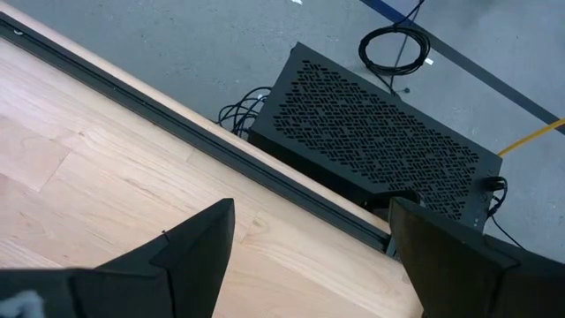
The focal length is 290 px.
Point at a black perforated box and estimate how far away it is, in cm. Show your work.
Location: (336, 128)
Endpoints: (272, 91), (485, 212)
Apparent size = sqrt((485 - 272)^2 + (212 - 91)^2) = 245 px
Real size: about 58.9 cm
Depth = focal length * real size / apparent size = 290 * 58.9 / 245 = 69.7 cm
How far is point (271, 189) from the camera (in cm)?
31.0
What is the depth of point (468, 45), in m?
1.52
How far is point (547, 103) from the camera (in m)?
1.56
